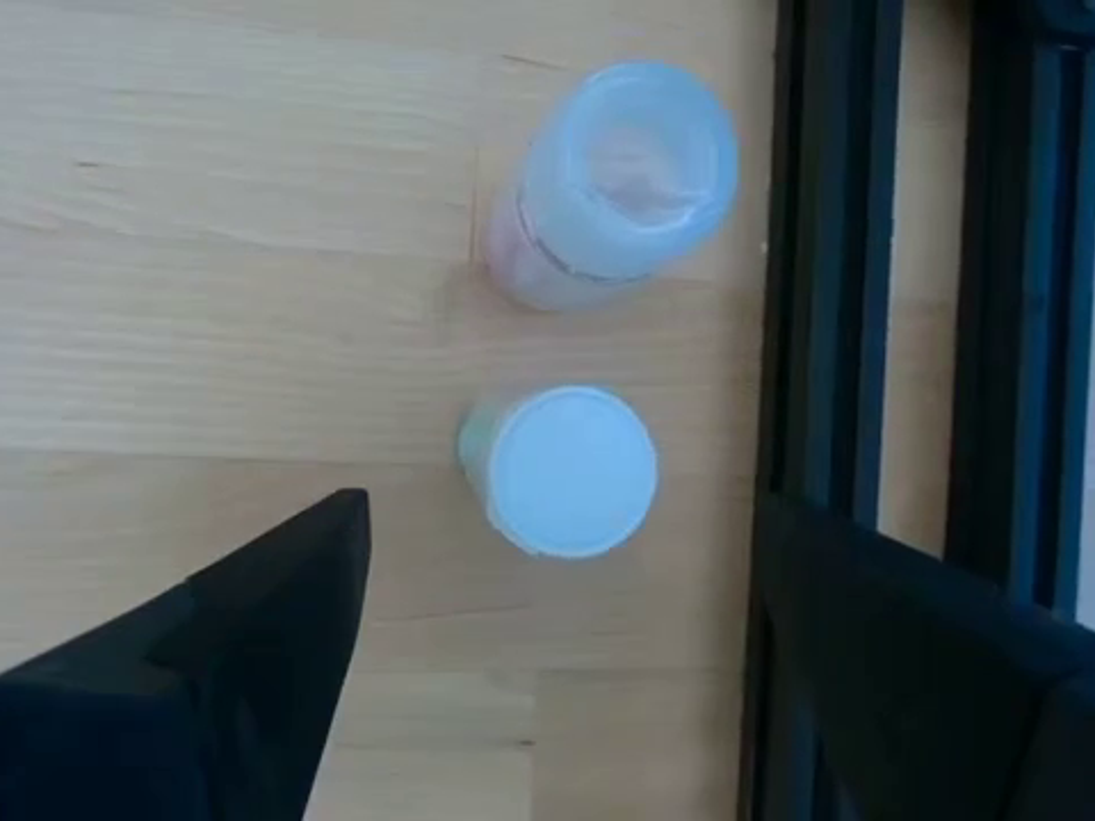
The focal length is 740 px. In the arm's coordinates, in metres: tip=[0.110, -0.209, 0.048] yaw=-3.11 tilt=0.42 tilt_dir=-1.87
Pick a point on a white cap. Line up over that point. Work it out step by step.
White cap: pixel (573, 452)
Where the gripper would land: (571, 531)
Offset right in the image ≈ 0.000 m
Offset up in the image ≈ 0.011 m
Image right, in the arm's axes = (cos(yaw), sin(yaw)) = (cos(-3.11), sin(-3.11)) = (-1.000, -0.032)
Image up, in the arm's axes = (-sin(yaw), cos(yaw)) = (0.032, -1.000)
Move = offset right × image right + offset up × image up = 0.000 × (-1.000, -0.032) + 0.011 × (0.032, -1.000) = (0.000, -0.011) m
Target = tip + move = (0.110, -0.209) + (0.000, -0.011) = (0.110, -0.220) m
Distance to move = √(0.000² + (-0.011)²) = 0.011 m
Lined up before the move (within 0.02 m)? 0.011 < 0.02, so yes
